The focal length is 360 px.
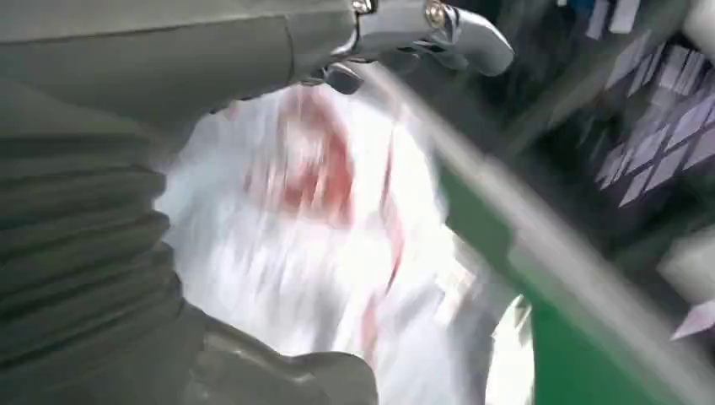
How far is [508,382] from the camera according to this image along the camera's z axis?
26.3cm

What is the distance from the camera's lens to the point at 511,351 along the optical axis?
28.9cm

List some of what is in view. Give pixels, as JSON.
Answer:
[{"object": "parcel", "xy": [312, 220]}]

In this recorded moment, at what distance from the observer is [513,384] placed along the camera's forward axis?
265mm

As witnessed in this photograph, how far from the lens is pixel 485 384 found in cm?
25.4
